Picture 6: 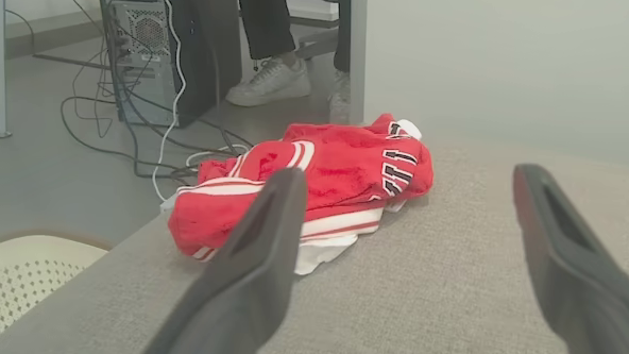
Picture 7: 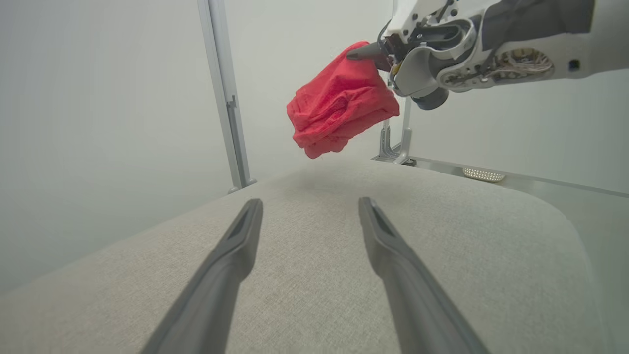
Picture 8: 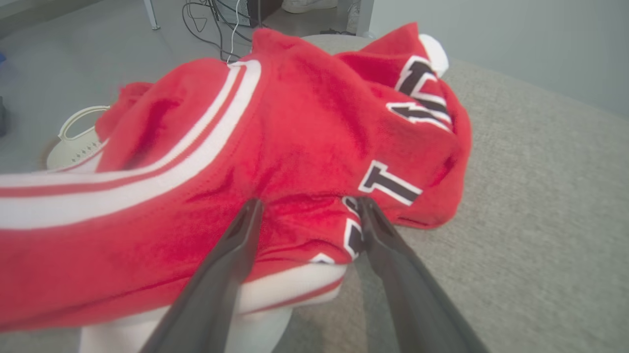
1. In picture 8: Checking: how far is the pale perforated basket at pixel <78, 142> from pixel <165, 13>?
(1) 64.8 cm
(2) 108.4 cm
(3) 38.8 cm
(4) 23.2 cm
2
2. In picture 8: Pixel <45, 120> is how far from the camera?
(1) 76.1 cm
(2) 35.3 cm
1
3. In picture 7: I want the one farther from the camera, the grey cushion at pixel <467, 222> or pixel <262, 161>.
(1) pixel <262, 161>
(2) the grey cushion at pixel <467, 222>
1
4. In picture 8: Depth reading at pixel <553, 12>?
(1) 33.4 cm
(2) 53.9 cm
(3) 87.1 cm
1
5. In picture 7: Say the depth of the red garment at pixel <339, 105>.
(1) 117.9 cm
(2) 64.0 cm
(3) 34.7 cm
3
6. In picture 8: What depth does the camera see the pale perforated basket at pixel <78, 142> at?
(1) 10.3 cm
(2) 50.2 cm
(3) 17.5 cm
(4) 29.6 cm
2
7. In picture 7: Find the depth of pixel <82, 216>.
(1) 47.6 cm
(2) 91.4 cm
1
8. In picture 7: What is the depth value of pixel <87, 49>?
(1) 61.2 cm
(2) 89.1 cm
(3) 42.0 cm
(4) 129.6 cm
3
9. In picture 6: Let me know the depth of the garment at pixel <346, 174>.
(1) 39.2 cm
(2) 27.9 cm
1
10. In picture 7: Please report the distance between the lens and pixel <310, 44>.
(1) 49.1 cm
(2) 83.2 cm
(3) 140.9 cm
2
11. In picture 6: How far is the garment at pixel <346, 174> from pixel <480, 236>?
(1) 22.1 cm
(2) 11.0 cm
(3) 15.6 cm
2
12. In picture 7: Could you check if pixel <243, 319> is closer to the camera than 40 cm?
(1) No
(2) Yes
2
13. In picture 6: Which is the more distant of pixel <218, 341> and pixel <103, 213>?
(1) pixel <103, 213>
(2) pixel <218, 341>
1
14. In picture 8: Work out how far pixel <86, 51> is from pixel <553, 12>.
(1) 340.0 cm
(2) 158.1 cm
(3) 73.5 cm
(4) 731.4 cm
2
